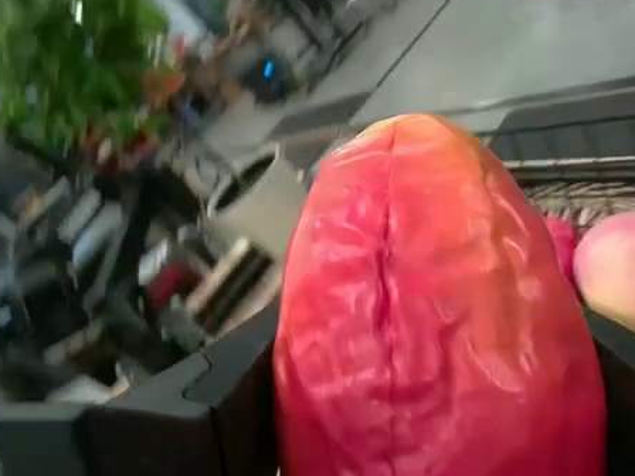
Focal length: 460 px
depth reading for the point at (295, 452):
0.07 m.
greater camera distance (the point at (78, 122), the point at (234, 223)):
The point at (234, 223).
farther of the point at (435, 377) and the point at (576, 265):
The point at (576, 265).
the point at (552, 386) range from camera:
0.06 m.
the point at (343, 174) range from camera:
0.09 m.
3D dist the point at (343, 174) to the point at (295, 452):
0.05 m.
